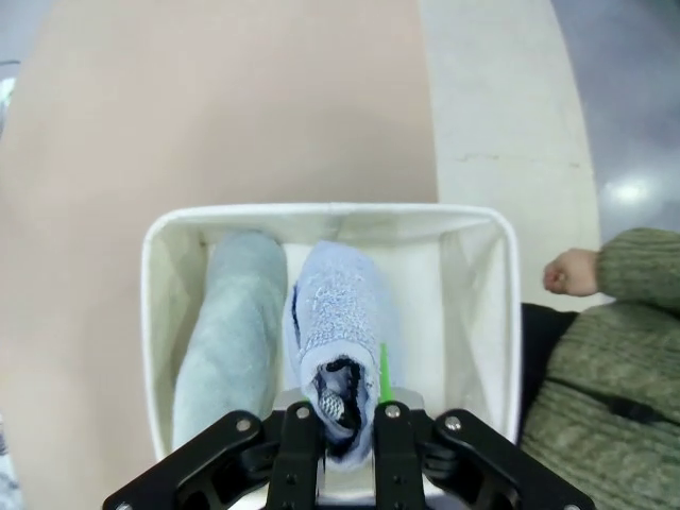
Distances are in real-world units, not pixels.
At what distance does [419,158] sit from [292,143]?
0.14 m

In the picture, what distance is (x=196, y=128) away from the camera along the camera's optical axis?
0.40 m

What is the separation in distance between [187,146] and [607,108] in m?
1.91

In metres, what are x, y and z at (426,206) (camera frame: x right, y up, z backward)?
(0.061, 0.043, -0.285)

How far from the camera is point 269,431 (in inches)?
4.21

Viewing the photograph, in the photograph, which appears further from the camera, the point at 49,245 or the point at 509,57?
the point at 509,57

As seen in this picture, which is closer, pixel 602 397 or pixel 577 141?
pixel 602 397

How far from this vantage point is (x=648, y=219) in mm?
1477

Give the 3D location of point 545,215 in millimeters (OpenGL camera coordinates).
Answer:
(819, 197, -1429)

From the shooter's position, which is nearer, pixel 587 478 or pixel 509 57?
pixel 587 478

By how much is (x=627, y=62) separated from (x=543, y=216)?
3.843 feet

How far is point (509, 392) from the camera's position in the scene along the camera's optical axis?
0.29m

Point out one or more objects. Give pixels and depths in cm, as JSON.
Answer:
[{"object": "pale teal cone towel", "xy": [224, 328], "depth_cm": 29.0}]

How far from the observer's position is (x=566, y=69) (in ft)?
4.93

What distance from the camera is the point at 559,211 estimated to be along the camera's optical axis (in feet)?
4.73

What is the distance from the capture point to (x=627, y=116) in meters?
1.48

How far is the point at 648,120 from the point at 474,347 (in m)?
2.07

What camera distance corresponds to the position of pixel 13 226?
1.214 ft
